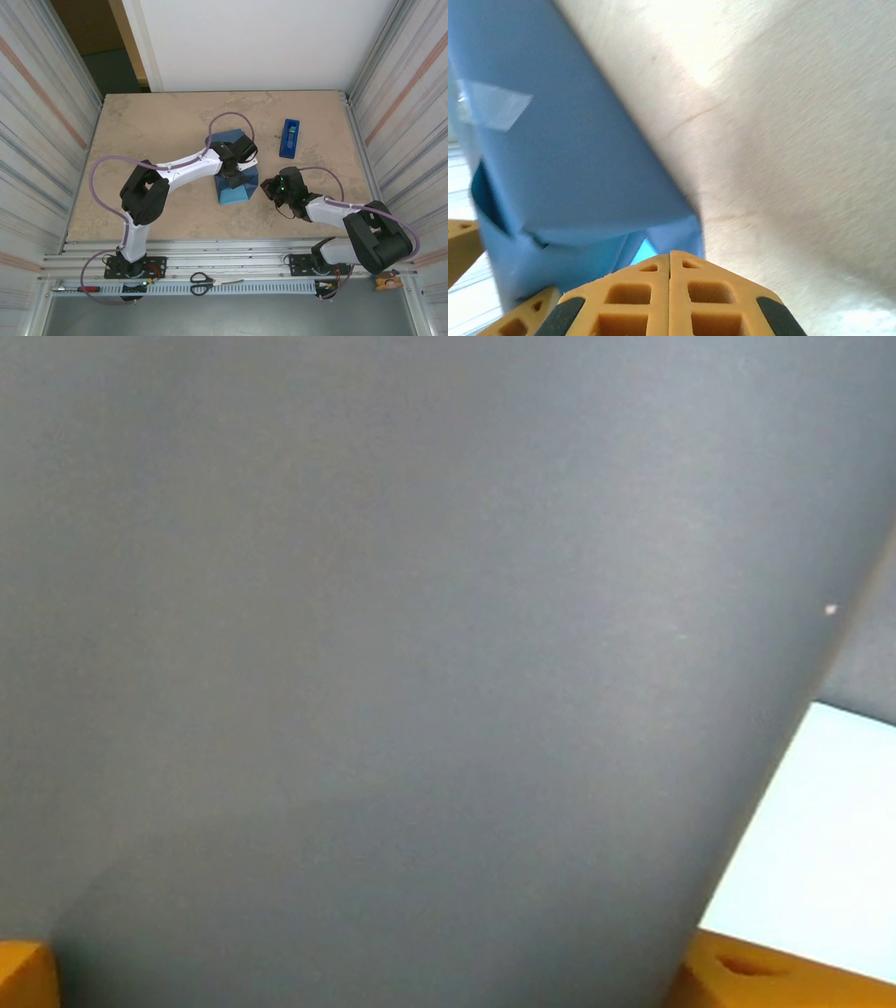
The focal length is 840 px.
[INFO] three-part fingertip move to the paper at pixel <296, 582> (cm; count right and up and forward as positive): (-0.4, 4.3, 0.9)
